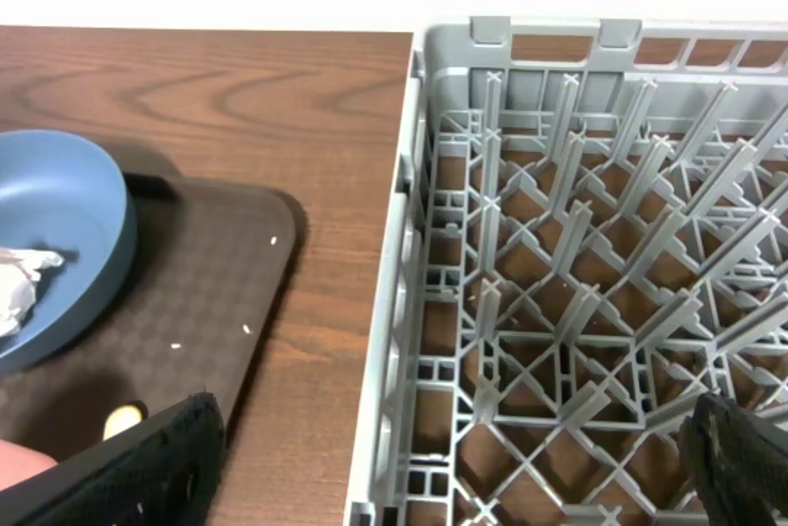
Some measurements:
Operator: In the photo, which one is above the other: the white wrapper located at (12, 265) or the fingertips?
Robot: The white wrapper located at (12, 265).
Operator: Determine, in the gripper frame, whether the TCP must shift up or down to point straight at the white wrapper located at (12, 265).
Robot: Down.
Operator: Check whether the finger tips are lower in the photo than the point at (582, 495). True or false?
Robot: False.
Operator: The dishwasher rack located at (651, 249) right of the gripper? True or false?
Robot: True.
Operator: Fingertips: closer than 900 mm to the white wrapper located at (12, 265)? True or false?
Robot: True.
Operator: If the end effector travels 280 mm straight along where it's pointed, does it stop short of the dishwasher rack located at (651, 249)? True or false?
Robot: False.
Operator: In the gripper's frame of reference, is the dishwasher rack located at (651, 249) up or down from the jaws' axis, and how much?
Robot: 48 mm down.
